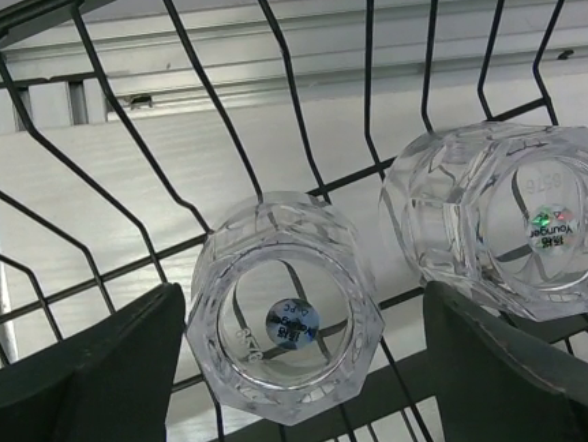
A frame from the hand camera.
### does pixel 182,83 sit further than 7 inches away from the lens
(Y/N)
Y

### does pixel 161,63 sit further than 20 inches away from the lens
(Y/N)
N

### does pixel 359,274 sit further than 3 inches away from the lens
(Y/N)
Y

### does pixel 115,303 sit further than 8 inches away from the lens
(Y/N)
Y

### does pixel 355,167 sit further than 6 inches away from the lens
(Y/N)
Y

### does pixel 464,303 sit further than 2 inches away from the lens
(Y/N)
Y

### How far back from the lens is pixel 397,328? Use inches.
10.7

